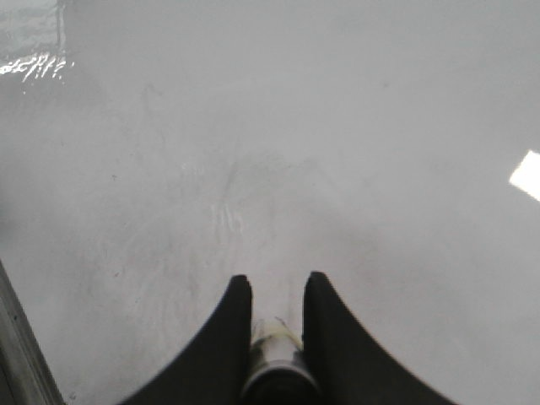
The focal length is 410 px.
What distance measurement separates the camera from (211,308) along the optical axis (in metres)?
0.217

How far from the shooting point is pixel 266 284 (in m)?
0.212

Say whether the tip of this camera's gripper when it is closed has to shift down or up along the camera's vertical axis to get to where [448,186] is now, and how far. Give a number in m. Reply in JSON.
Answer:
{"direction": "up", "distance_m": 0.036}

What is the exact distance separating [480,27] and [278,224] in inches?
5.93

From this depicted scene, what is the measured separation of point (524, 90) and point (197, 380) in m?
0.207

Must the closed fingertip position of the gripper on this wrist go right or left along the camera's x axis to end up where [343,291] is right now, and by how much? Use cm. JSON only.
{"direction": "right", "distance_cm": 3.3}

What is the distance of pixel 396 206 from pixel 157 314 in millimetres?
139

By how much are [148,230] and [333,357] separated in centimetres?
19.3

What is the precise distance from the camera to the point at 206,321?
0.706 ft

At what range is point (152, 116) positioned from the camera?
0.909ft

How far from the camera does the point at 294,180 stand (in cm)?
22.7

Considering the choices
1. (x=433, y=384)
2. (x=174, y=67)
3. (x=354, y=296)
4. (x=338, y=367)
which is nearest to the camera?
(x=338, y=367)

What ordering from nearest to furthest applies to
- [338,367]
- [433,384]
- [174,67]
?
[338,367] → [433,384] → [174,67]

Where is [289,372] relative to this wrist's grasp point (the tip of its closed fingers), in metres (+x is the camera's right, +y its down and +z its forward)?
(0.003, 0.004, -0.034)

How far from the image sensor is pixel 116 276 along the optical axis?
0.795 ft

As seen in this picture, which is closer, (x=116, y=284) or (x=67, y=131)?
(x=116, y=284)

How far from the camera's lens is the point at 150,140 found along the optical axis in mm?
270

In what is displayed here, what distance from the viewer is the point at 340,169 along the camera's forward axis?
22.0 centimetres

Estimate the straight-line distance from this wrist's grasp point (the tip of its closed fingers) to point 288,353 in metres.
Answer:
0.023

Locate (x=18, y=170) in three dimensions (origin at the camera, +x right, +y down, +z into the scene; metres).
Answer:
(-0.183, -0.017, 0.301)

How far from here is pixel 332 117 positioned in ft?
0.763

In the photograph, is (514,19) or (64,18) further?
(64,18)

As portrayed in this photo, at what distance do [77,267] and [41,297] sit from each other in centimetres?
2.8

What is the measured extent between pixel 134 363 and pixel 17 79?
0.849 feet

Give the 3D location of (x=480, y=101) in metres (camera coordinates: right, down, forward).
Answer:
(0.104, -0.046, 0.208)

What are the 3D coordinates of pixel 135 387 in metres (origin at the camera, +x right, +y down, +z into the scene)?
(-0.071, 0.100, 0.215)

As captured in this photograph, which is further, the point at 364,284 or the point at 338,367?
the point at 364,284
